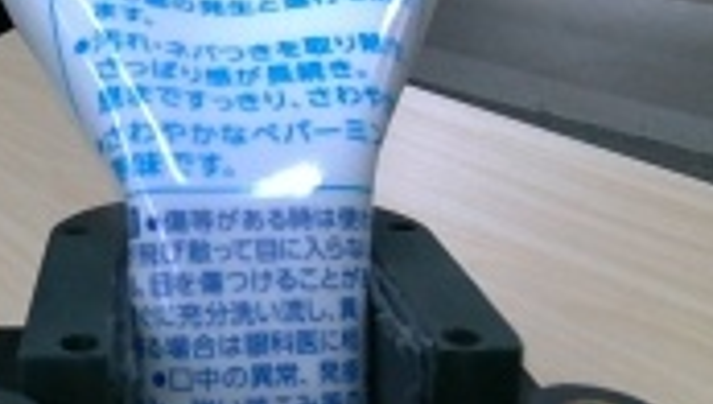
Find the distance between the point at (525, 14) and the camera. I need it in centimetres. 166.6 centimetres
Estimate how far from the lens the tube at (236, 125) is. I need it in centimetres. 9.2 centimetres
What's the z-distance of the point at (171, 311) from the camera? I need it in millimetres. 86 millimetres
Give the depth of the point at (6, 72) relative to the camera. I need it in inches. 22.7 inches
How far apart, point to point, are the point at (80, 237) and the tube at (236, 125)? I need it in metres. 0.020 metres
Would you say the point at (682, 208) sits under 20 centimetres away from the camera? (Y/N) N
